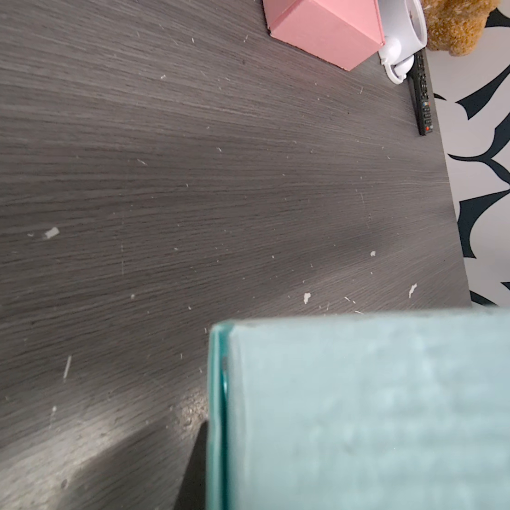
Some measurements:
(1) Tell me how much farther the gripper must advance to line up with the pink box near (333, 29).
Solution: 281 mm.
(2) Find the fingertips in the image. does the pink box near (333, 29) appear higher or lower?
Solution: Higher.
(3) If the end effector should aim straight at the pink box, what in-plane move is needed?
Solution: 100 mm to the right; 141 mm up.
